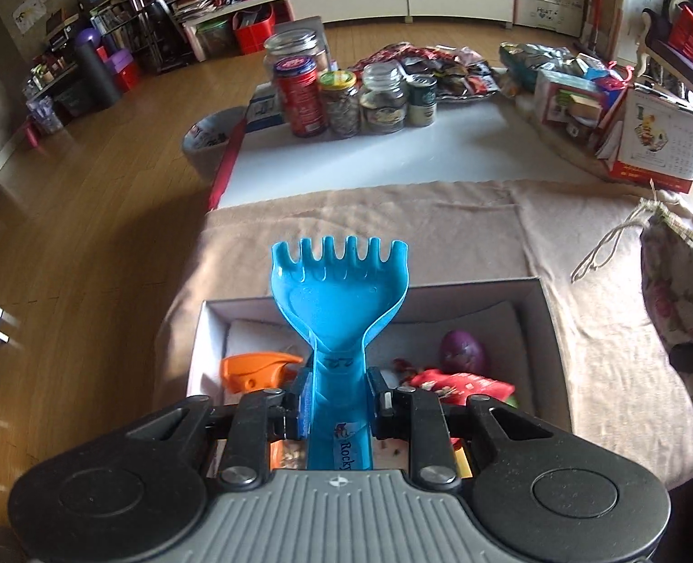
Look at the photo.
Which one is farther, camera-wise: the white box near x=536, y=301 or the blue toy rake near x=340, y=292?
the white box
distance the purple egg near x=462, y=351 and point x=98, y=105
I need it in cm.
about 296.3 centimetres
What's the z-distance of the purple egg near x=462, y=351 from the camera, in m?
about 0.282 metres
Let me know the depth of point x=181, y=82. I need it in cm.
about 168.0 centimetres
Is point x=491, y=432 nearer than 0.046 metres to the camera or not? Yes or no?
no
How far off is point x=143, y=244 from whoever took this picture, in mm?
about 948 millimetres
